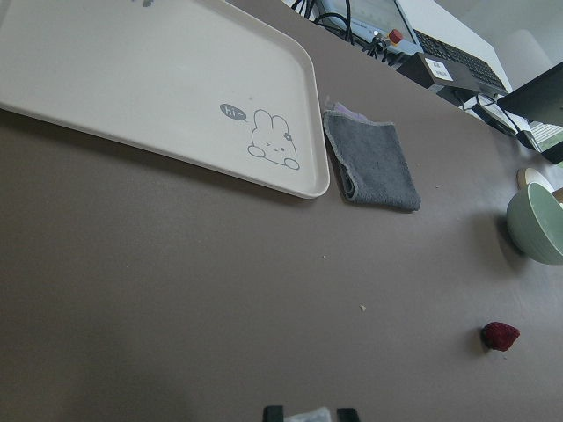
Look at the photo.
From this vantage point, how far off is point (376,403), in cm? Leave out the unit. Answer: 33.8
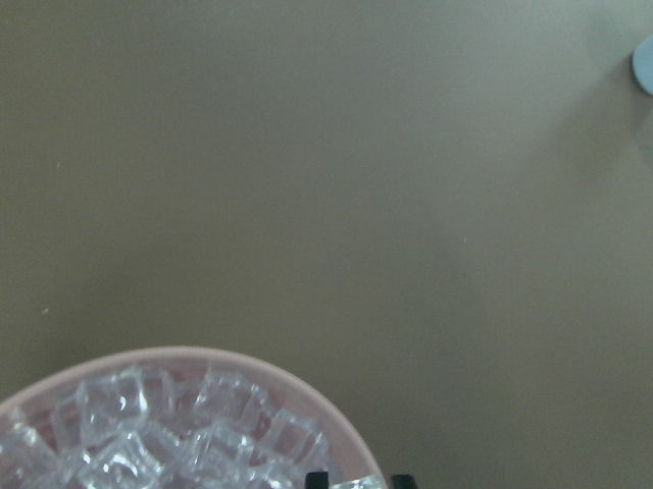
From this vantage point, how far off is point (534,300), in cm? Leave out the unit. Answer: 38.4
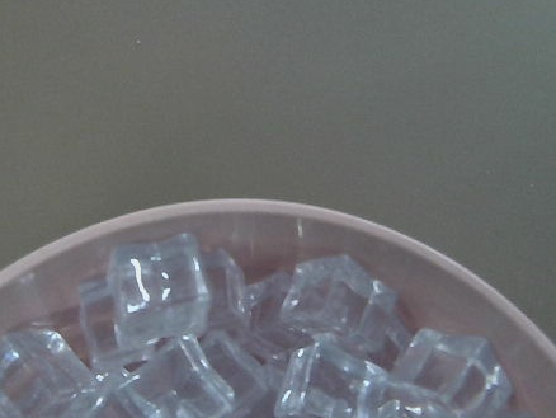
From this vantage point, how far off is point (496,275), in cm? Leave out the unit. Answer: 25.7
